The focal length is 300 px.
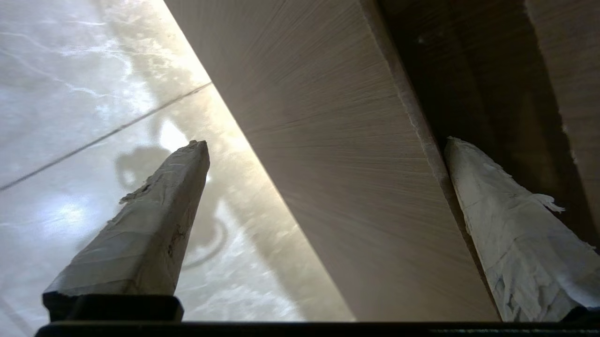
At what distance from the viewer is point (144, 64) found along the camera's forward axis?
37.2cm

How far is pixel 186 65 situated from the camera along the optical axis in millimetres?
386

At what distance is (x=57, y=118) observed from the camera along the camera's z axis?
0.350 metres

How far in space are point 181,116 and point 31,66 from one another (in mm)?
166

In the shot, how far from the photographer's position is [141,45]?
1.213 ft

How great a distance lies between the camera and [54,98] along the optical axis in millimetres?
348

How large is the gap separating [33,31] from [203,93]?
190 mm

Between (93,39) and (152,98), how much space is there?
0.090 m

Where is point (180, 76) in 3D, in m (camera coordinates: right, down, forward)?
(-0.155, -0.116, 0.385)

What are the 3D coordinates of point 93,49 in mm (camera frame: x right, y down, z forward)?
(-247, -140, 357)

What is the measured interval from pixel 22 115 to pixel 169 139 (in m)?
0.155

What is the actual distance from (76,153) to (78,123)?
1.40 inches

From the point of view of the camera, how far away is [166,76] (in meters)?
0.381

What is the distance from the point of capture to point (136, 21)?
0.366 meters

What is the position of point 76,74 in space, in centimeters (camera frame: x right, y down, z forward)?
(-26.5, -11.0, 35.3)

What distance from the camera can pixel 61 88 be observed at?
1.148ft

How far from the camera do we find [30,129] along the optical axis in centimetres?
34.4

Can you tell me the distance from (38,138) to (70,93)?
6.3 centimetres
